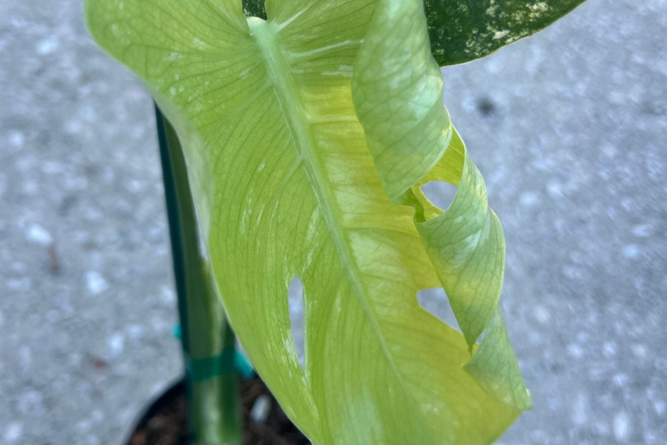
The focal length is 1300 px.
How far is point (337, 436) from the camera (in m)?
0.405
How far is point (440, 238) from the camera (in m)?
0.374
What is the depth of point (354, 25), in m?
0.397
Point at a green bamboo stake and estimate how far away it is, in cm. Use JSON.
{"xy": [183, 246], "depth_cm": 52.2}
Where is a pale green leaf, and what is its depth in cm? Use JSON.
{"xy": [322, 179], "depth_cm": 41.2}
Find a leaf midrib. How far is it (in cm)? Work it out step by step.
Position in the image: (315, 168)
Edge pixels: (253, 17), (406, 392)
Size in the image = √((406 - 253)² + (392 - 17)²) = 405 px
Physical size ≈ 12.8 cm
Distance from the camera = focal length · physical size / size in the image = 1300 · 12.8 / 405 = 41.1 cm
